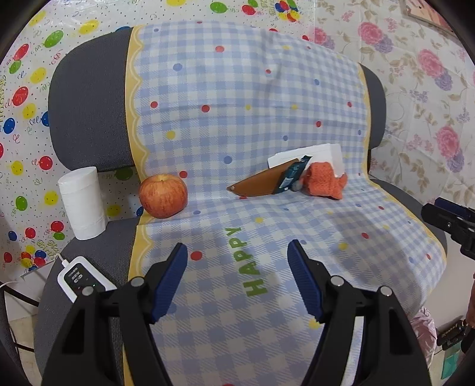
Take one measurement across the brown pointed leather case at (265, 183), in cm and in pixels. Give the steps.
Physical size: about 4.7 cm
Endpoints: (261, 171), (270, 194)
Size in the image = sqrt((270 - 261)^2 + (194 - 171)^2) = 25 px
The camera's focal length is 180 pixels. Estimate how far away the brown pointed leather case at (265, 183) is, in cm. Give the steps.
Depth = focal length * physical size / size in the image = 180 * 4.7 / 25 = 33.8 cm
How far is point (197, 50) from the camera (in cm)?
22.2
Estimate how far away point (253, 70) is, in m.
0.26
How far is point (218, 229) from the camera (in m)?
0.26
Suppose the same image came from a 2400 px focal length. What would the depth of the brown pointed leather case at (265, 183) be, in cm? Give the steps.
Depth = focal length * physical size / size in the image = 2400 * 4.7 / 25 = 451.2 cm
